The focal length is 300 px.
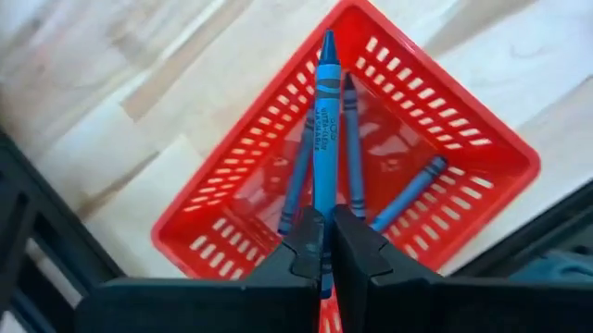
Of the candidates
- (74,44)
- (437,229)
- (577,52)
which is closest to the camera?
(437,229)

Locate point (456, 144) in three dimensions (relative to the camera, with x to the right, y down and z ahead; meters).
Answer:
(0.084, -0.013, 0.158)

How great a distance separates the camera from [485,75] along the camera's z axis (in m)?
0.177

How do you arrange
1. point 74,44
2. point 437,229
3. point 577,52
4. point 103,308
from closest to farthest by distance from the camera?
point 103,308 → point 437,229 → point 577,52 → point 74,44

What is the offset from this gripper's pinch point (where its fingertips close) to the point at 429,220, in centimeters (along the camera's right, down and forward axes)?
(5.9, 0.8, 4.8)

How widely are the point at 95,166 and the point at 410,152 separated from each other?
0.705 ft

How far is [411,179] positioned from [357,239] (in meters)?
0.121

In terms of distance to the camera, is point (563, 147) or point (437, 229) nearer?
point (437, 229)

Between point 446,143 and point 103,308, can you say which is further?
point 446,143

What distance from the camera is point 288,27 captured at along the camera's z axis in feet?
0.610

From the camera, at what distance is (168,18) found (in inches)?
7.63

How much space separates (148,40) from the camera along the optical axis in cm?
19.7

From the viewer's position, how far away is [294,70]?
136 mm

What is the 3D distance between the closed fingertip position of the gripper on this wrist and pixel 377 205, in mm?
88

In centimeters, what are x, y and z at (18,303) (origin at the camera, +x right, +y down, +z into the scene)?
(-19.8, 9.6, 21.1)

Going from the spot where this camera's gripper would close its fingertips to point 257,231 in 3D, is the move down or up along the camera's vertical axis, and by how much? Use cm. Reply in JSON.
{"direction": "down", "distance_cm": 2.3}

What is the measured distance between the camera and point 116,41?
0.199 m

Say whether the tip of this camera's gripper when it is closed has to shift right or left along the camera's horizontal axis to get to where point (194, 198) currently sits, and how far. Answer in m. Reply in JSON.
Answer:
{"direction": "left", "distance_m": 0.064}

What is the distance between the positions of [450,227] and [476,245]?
6.7 centimetres

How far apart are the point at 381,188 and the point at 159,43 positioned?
17.2 cm

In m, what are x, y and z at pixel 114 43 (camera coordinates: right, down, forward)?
(-0.124, -0.084, 0.200)

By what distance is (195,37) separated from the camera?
19.3 centimetres

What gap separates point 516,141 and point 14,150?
1.017 feet

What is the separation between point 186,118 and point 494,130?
176 millimetres

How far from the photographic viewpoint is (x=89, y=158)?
0.212m

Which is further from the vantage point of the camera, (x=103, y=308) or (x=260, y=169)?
(x=260, y=169)

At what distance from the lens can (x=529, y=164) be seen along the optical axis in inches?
4.89
